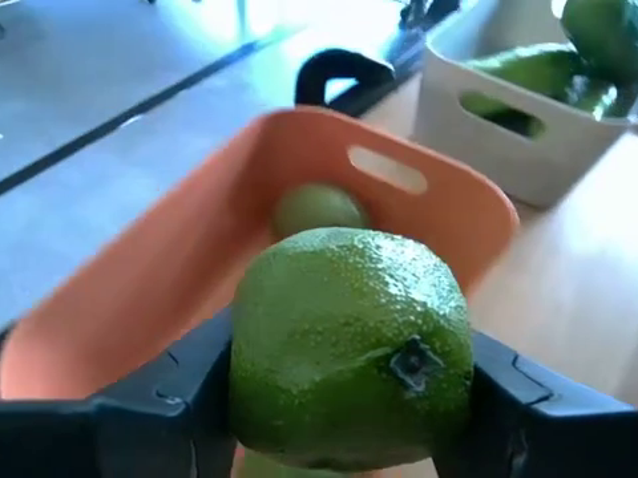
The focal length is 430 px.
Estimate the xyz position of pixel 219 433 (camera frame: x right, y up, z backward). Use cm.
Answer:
(-1.7, -3.4, -7.2)

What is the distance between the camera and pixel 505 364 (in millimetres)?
71

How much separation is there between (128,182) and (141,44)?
910mm

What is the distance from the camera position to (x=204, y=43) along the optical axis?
200.3 cm

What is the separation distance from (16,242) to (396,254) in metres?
1.51

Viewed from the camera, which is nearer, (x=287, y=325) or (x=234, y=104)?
(x=287, y=325)

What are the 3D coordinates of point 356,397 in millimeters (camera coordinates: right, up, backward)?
(6, -24, -66)

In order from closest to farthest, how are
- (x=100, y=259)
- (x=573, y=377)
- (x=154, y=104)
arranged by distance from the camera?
(x=100, y=259), (x=573, y=377), (x=154, y=104)

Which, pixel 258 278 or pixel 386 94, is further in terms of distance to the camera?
pixel 386 94

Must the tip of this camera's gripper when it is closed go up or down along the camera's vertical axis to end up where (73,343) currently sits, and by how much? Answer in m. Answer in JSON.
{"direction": "down", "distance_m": 0.024}

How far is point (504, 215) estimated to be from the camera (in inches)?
8.10

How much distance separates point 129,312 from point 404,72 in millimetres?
315

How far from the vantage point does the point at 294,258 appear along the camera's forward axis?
8.0cm

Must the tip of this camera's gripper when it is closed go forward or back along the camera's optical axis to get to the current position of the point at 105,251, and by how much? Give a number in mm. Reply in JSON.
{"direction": "forward", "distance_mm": 65}

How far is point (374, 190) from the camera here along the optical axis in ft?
0.82

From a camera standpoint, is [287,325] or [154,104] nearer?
[287,325]

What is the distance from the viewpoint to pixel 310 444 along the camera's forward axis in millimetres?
69

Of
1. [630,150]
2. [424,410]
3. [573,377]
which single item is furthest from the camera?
[630,150]

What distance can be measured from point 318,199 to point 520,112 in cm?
15.1

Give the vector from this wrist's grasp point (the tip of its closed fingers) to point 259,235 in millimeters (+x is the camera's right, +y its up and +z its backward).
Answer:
(-40, 22, -160)

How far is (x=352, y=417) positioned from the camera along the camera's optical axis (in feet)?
0.22

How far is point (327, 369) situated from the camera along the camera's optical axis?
67mm

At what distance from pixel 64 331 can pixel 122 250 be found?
4.0cm

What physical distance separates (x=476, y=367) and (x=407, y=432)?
1.5cm

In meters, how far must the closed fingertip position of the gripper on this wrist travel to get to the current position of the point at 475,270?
0.13

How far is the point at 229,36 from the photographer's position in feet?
6.73

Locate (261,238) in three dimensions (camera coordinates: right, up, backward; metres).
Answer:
(-0.037, 0.000, -0.270)
